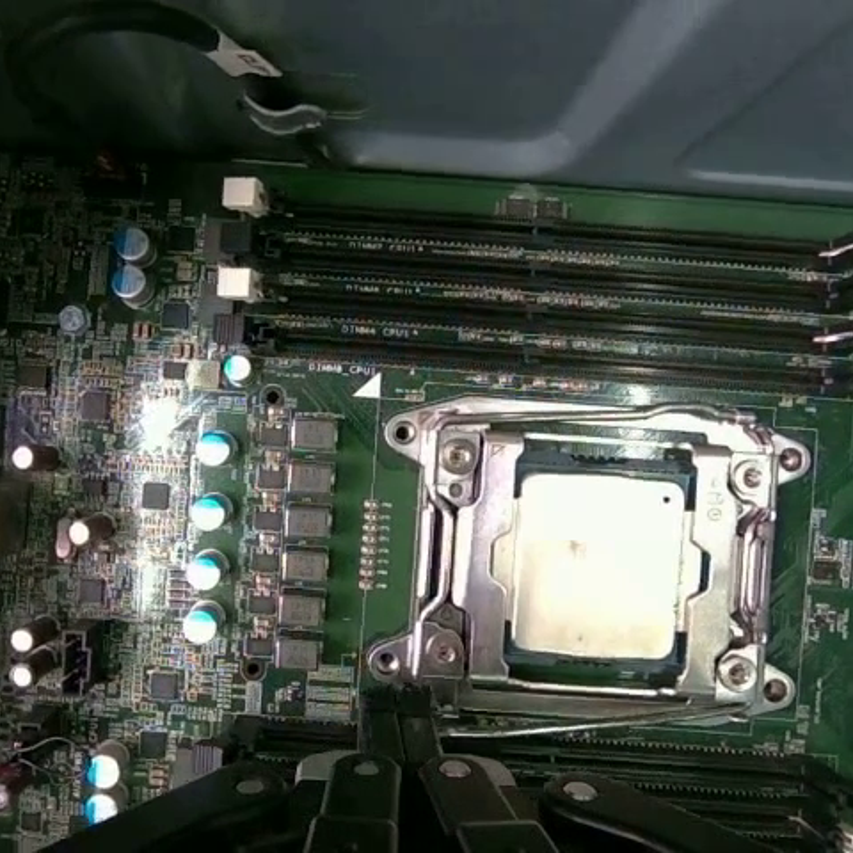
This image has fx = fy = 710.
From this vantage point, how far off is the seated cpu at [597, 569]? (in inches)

6.4

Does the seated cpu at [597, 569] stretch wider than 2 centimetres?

Yes

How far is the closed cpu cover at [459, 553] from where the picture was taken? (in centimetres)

16.5

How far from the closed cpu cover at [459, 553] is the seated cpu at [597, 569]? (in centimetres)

3.2

